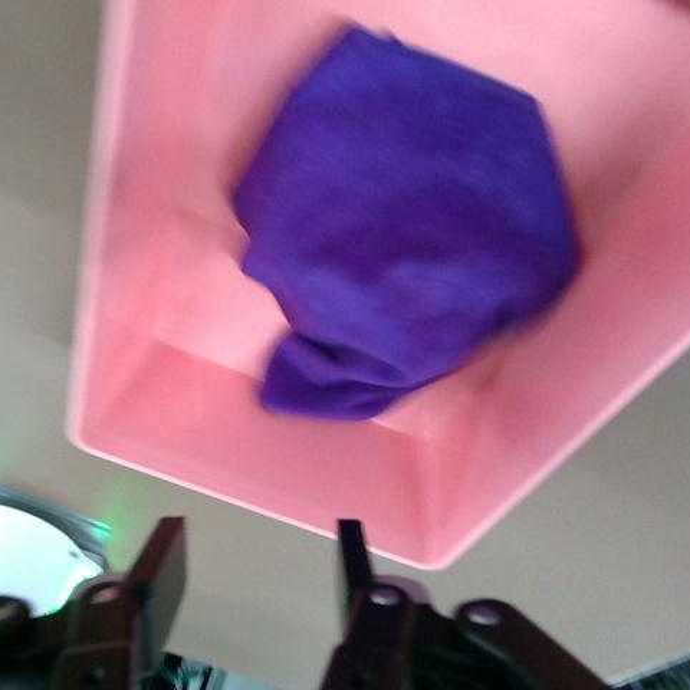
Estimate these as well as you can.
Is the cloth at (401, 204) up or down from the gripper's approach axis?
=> up
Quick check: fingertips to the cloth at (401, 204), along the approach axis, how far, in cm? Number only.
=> 13.4
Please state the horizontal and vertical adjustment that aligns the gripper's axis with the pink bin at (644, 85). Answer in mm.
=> right by 168; up by 167
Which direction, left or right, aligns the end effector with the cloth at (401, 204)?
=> right
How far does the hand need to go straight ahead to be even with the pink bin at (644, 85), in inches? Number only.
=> 4.1
